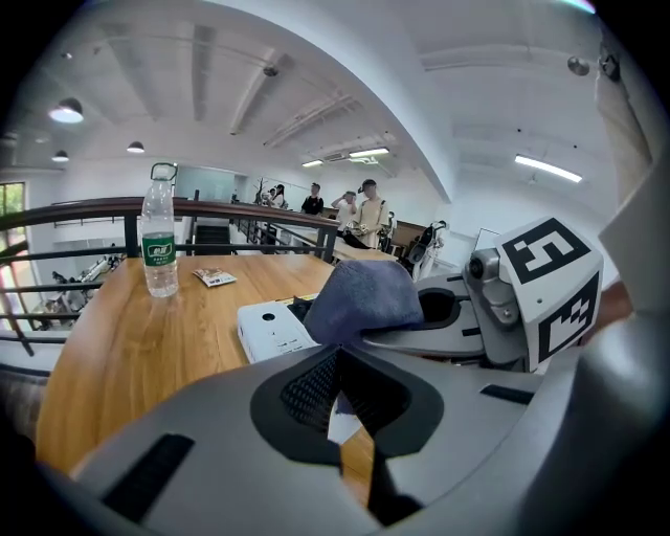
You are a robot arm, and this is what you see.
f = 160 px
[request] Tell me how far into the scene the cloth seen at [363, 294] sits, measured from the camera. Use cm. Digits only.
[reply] 11.1
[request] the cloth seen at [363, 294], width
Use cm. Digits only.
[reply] 5.3
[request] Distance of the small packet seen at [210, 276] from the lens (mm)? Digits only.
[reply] 427
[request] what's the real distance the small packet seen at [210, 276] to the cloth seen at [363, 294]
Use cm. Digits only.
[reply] 52.0
